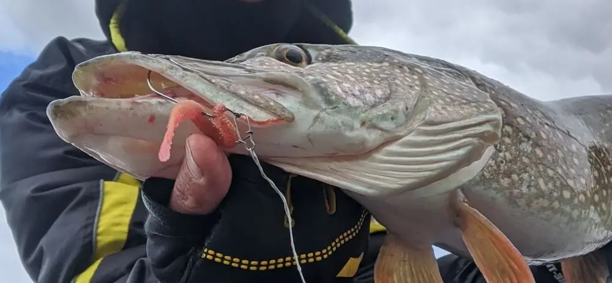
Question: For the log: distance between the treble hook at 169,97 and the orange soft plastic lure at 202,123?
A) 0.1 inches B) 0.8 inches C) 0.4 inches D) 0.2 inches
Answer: B)

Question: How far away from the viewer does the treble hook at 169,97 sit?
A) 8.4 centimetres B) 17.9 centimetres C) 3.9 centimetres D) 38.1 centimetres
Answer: D)

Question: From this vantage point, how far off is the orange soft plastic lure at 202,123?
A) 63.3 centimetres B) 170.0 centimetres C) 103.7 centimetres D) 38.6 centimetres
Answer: D)

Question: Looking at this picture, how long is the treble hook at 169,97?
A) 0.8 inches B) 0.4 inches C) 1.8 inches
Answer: C)

